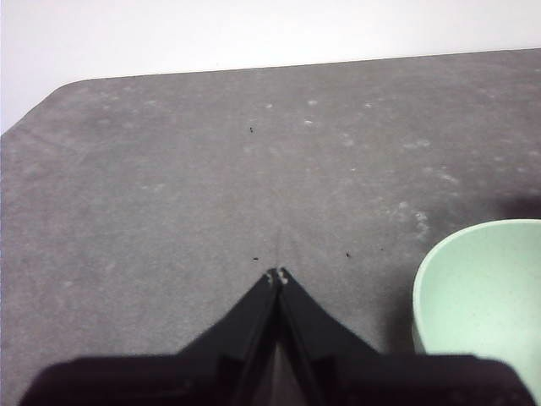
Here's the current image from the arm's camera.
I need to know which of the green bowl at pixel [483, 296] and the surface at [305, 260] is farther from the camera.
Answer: the surface at [305, 260]
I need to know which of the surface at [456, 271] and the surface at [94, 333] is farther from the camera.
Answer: the surface at [94, 333]
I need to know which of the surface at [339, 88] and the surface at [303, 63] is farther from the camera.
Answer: the surface at [303, 63]
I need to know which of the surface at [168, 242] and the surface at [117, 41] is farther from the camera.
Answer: the surface at [117, 41]
